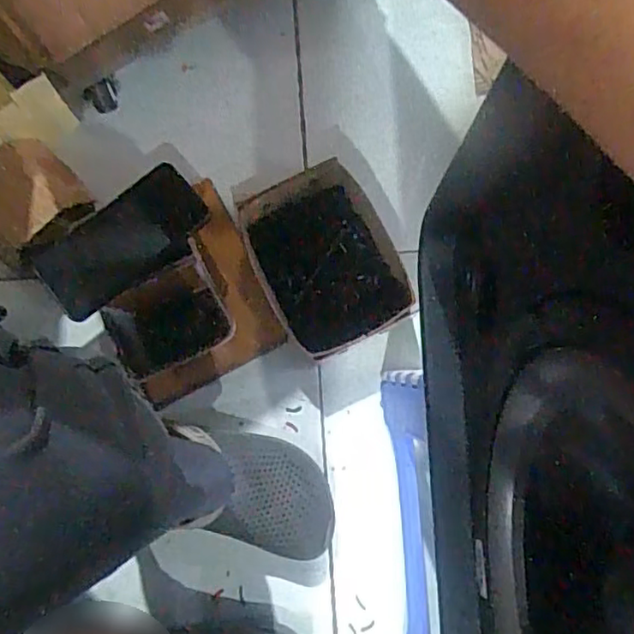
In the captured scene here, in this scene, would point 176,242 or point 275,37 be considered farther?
point 275,37

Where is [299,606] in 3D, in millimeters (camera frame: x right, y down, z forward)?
(-18, 290, 624)

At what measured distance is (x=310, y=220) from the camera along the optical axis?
66.6cm

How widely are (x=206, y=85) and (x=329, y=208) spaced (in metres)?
0.221

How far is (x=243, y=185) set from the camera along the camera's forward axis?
0.724 metres

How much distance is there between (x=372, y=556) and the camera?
0.637 meters

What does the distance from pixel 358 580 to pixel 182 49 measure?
60.5 centimetres

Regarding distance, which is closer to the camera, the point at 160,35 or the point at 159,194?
the point at 159,194

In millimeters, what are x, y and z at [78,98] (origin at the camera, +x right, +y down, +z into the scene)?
(-259, -237, 676)

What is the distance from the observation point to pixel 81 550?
2.032 ft

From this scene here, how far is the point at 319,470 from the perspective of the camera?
630 millimetres

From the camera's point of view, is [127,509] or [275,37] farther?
[275,37]

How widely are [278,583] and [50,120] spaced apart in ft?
1.756

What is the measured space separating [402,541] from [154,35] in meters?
0.592

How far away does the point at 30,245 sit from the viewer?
0.631 metres

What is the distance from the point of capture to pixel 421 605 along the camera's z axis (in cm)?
62.3

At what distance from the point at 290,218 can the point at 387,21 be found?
29.5 cm

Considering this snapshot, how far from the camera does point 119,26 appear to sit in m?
0.646

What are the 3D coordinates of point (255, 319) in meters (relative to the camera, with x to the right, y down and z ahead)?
(-0.066, 0.003, 0.675)

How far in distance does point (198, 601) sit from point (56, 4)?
604mm

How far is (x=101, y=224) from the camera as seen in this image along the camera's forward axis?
62.7 centimetres
